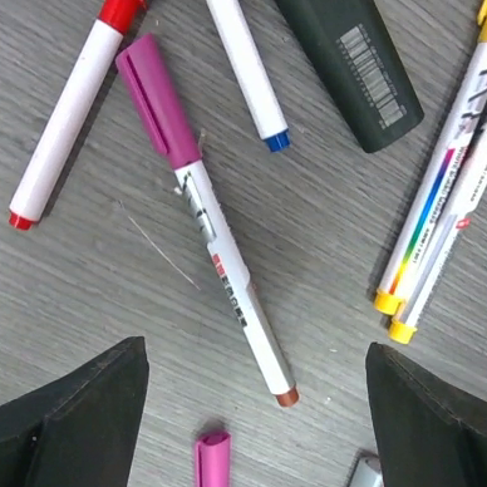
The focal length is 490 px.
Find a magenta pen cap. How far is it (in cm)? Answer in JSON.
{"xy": [214, 447], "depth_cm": 19.4}
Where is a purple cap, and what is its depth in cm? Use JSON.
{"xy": [141, 67], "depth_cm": 15.1}
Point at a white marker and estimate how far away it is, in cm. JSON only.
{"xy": [255, 68], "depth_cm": 15.7}
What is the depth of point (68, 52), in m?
0.16
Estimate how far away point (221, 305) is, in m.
0.19
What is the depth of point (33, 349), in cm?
18.4
